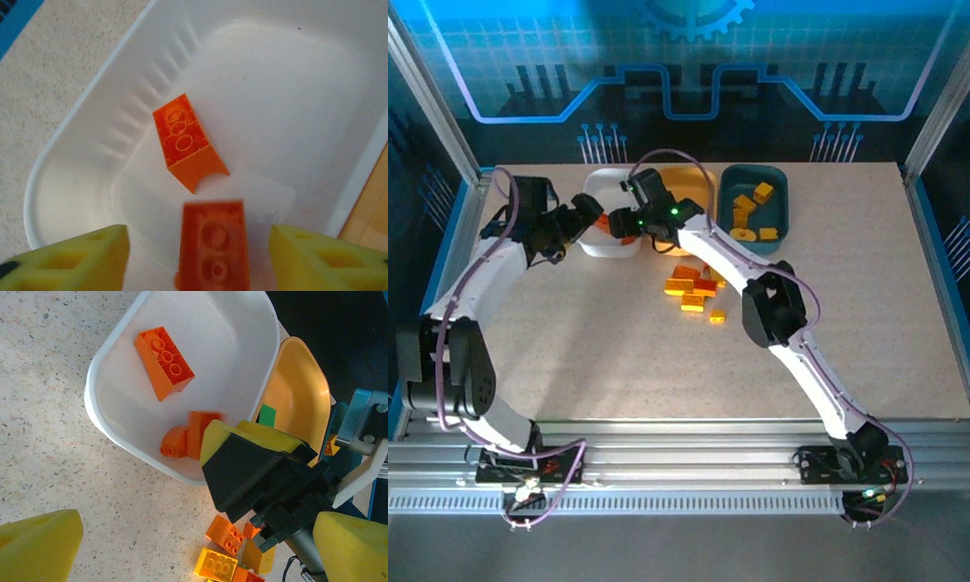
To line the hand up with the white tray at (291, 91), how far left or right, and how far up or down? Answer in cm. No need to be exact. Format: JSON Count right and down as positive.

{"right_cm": 7, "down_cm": -3}

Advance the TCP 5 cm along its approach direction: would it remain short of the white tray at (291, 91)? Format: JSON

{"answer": true}

